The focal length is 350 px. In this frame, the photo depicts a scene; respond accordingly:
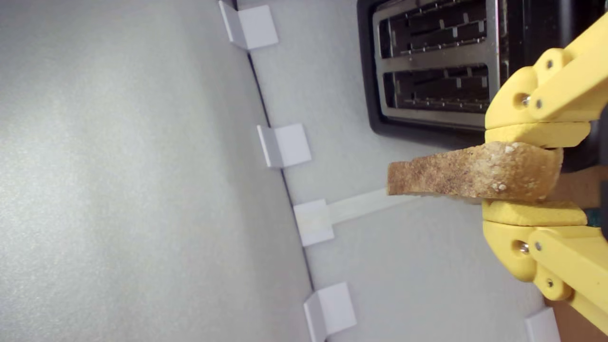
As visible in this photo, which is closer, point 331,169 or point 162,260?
point 162,260

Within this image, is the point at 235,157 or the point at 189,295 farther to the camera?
the point at 235,157

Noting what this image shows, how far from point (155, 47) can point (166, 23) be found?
0.05 m

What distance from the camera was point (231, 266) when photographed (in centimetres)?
47.5

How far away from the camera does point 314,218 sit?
620mm

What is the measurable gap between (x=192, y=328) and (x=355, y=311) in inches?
12.22

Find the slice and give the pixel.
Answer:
(475, 173)

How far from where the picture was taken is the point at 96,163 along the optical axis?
394 mm

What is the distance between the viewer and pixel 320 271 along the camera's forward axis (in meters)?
0.61

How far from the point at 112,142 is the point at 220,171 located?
0.15m

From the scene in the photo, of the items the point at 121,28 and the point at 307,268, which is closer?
the point at 121,28

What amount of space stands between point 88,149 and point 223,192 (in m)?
0.18

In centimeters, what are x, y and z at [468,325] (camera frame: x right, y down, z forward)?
(33.3, 27.7, 67.6)

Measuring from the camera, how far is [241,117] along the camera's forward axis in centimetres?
58.0

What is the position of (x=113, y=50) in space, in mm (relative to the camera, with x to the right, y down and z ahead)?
(-223, -161, 437)

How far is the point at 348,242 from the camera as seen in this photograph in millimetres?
634

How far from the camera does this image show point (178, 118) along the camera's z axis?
483mm

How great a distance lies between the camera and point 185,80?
506mm
